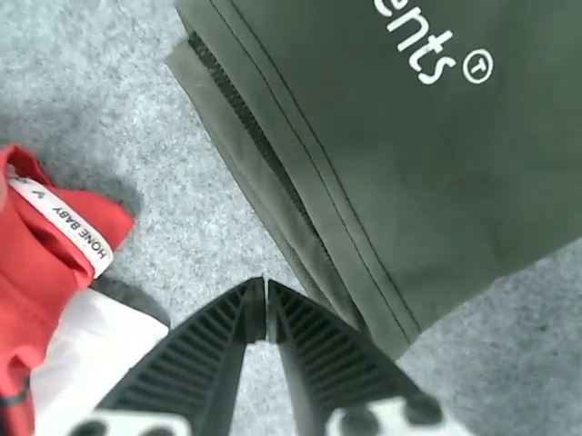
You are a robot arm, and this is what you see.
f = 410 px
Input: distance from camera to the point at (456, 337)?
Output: 19.5 centimeters
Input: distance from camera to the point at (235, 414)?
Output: 21.1 centimeters
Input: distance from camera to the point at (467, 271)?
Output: 16.8 centimeters
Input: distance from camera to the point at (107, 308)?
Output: 18.9 centimeters
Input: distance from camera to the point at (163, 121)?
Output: 18.1 centimeters
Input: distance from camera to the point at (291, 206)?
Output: 17.5 centimeters
